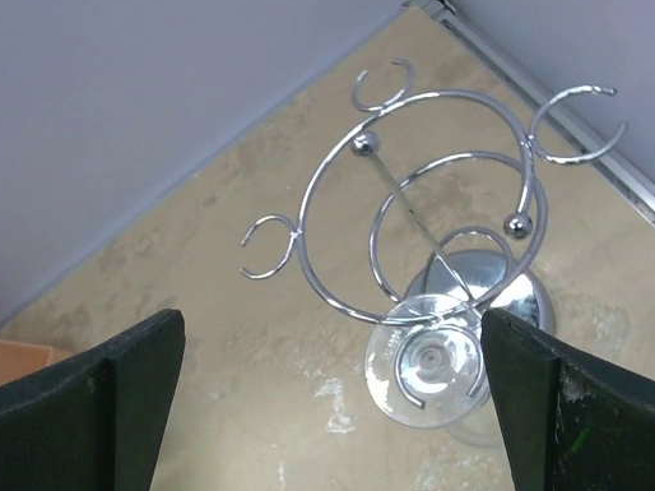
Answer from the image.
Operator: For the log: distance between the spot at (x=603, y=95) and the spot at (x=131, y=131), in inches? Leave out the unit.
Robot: 23.8
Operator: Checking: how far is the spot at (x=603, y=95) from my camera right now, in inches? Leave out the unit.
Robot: 19.9
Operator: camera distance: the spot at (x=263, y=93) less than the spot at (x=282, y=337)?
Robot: nope
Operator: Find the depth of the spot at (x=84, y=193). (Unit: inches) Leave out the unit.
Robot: 30.4
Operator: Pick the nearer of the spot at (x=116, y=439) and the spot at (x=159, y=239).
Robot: spot at (x=116, y=439)
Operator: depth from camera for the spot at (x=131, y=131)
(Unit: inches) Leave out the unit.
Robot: 28.8
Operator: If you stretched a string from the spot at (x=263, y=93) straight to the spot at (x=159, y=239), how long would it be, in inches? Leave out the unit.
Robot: 10.6
